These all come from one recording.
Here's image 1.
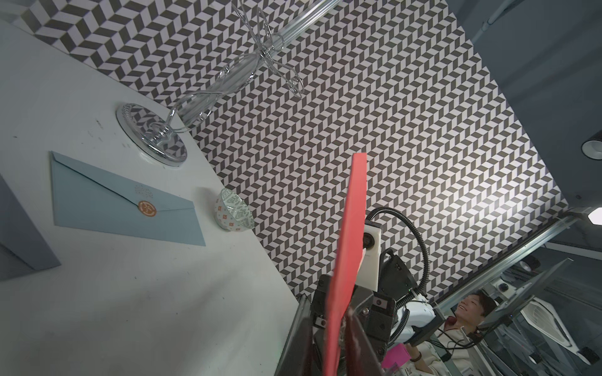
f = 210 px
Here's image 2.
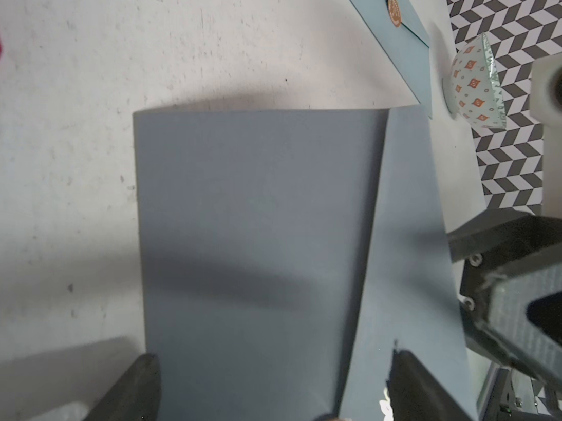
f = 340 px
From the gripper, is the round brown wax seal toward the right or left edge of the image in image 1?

left

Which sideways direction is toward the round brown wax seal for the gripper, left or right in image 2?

right

